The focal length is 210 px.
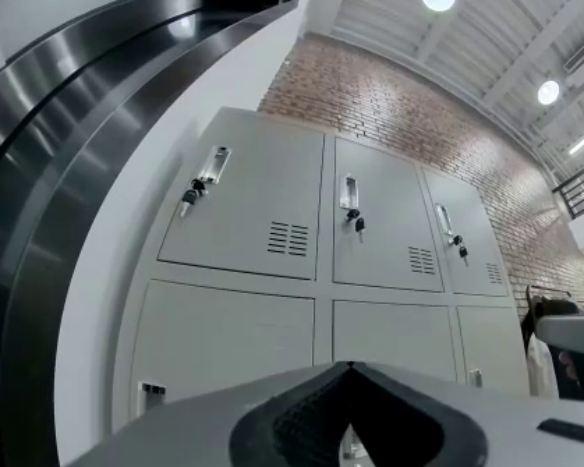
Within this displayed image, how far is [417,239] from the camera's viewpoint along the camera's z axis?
16.55 inches

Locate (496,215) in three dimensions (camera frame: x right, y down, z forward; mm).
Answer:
(1703, -227, 1266)

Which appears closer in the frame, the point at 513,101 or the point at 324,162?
the point at 324,162

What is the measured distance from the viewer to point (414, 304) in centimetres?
33.7

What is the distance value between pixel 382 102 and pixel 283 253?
6.593 ft

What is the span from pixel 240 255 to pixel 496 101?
5351mm

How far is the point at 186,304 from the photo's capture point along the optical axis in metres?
0.295

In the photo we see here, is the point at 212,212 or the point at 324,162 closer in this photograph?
the point at 212,212

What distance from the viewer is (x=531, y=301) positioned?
1.995 ft

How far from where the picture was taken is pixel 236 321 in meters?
0.293

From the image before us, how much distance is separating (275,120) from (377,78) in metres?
2.277

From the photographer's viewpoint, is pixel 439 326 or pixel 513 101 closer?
pixel 439 326

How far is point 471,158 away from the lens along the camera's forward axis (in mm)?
1644

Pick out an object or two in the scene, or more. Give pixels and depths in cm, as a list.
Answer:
- lockers (318,212): 41.3 cm

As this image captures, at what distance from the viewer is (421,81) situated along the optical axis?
255.5cm

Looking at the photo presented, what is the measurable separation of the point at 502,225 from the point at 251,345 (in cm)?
204.9

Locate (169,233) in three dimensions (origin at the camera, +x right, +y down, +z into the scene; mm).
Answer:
(-206, -4, 348)

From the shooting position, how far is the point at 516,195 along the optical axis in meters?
1.572
